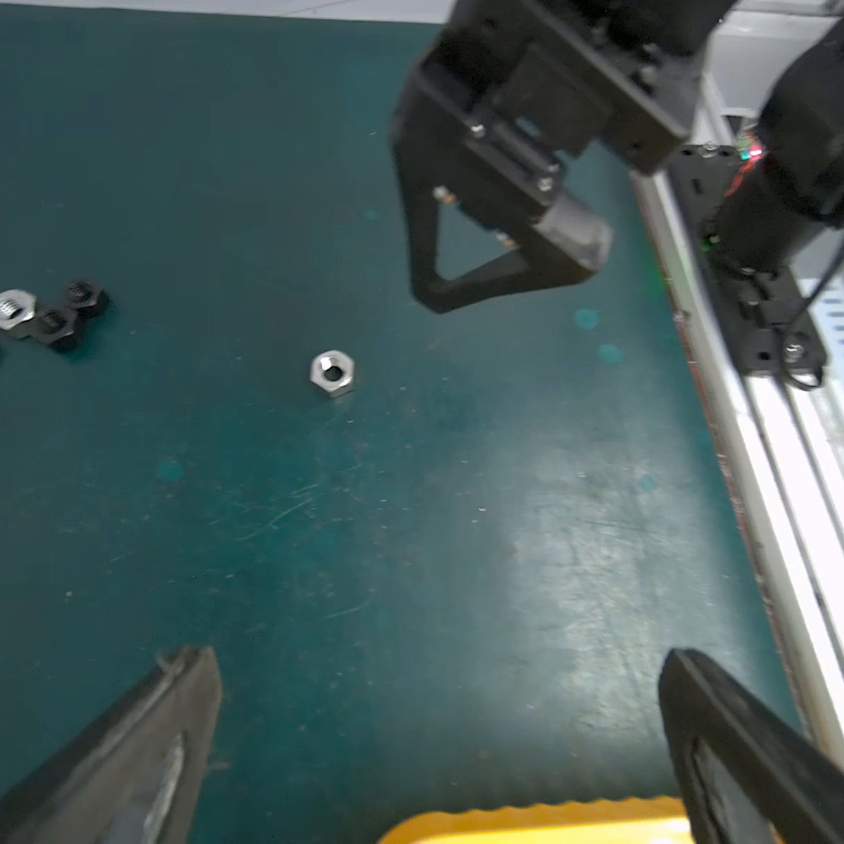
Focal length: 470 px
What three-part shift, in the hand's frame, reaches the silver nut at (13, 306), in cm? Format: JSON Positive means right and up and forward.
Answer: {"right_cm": -25, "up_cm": 1, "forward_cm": 21}
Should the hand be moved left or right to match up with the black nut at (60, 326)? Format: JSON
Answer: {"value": "left"}
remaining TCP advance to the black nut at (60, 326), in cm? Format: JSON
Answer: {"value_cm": 21}
